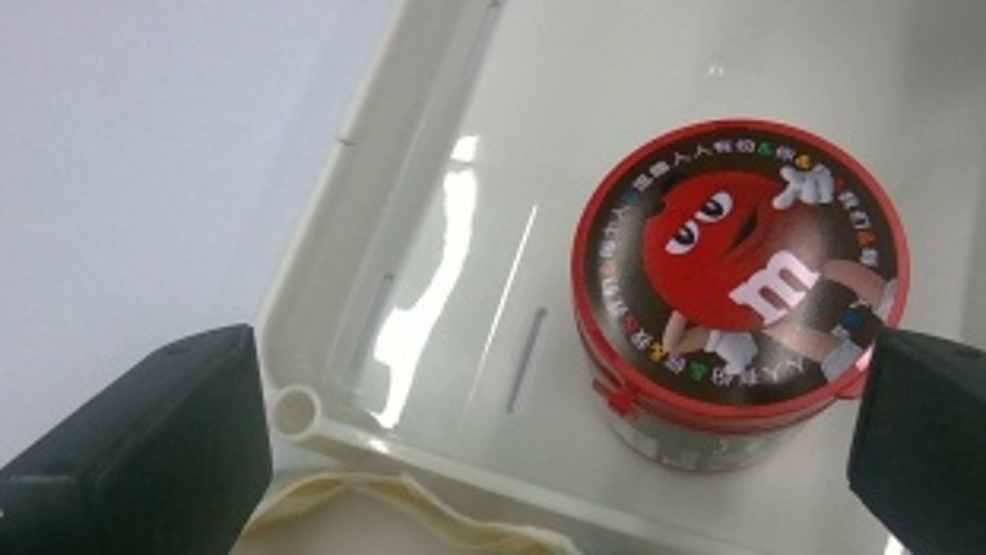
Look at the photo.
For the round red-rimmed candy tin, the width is 6.6 centimeters.
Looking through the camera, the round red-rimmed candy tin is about 13.3 centimeters away.
